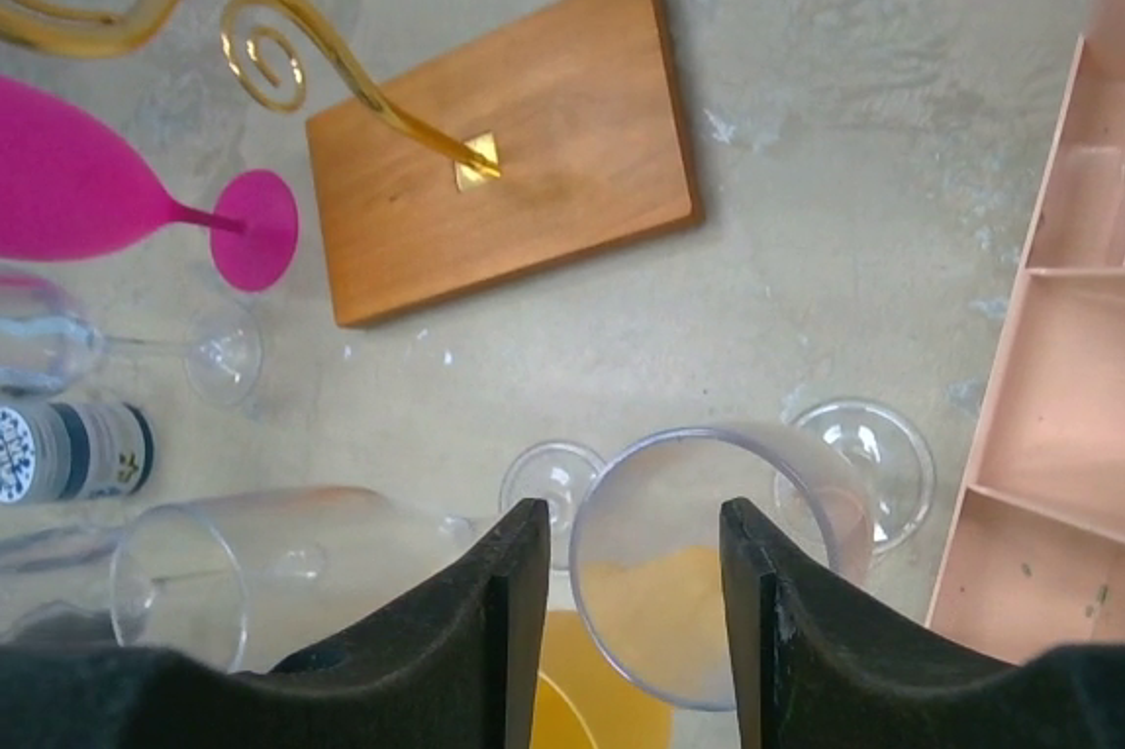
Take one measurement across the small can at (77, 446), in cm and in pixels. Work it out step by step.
Real size ≈ 5.9 cm
Edge pixels: (77, 404), (77, 499)
Size in pixels = 499 - 404 = 95 px
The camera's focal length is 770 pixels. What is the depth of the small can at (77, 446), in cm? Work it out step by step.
Distance from the camera = focal length × real size / size in pixels = 770 × 5.9 / 95 = 47.8 cm
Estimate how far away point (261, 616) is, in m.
0.198
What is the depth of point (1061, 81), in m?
0.300
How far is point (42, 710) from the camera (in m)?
0.033
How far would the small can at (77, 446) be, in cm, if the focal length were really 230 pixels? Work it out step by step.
Distance from the camera = focal length × real size / size in pixels = 230 × 5.9 / 95 = 14.3 cm
